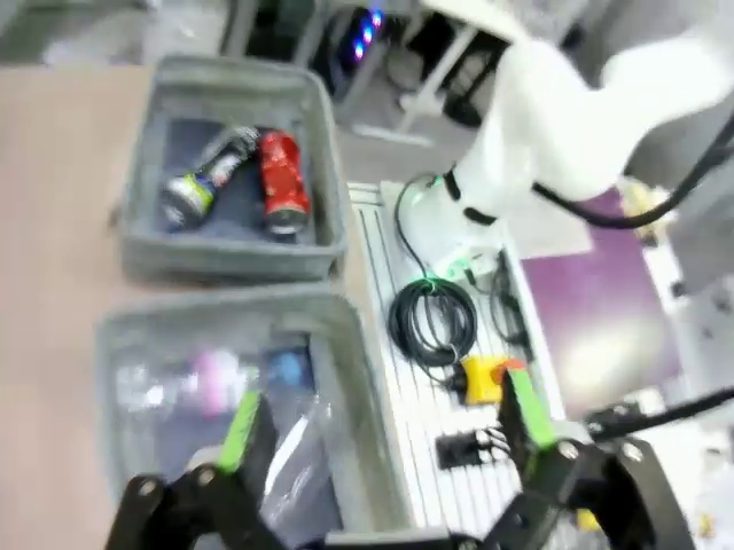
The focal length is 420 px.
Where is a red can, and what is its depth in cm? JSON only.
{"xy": [287, 199], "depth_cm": 44.1}
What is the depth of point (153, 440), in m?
0.316
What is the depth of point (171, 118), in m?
0.477
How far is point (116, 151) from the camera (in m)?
0.431
